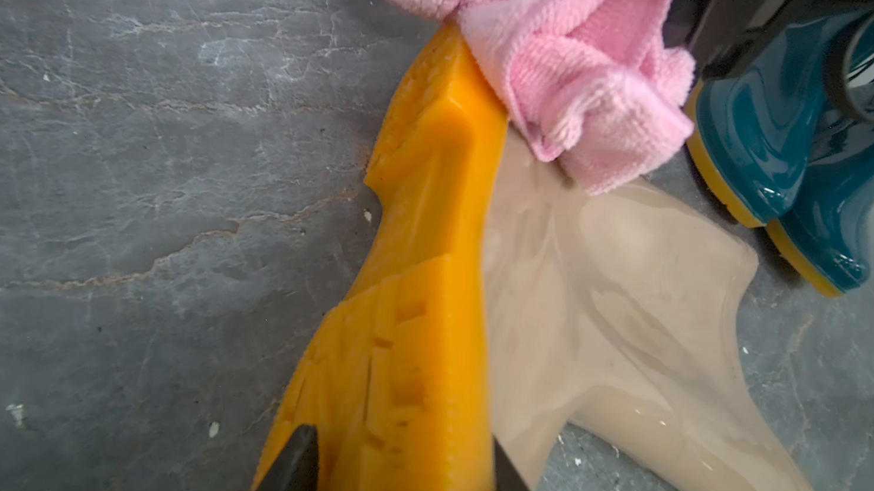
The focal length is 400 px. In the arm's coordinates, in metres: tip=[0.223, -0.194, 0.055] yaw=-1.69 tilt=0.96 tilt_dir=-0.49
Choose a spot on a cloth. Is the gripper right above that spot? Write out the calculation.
Cloth: at (559, 9)
Spot straight below the gripper: (322, 424)
Error right in the image ≈ 0.034 m
Error up in the image ≈ 0.107 m
Image right, in the arm's axes = (cos(yaw), sin(yaw)) = (cos(-1.69), sin(-1.69)) = (-0.119, -0.993)
Image up, in the arm's axes = (-sin(yaw), cos(yaw)) = (0.993, -0.119)
Move = error right · image right + error up · image up = 0.034 · (-0.119, -0.993) + 0.107 · (0.993, -0.119) = (0.102, -0.046) m
Goal = tip + move = (0.223, -0.194) + (0.102, -0.046) = (0.325, -0.240) m
Length of the move = √(0.102² + (-0.046)²) = 0.112 m
Lined up (within 0.02 m)? 0.112 ≥ 0.02, so no
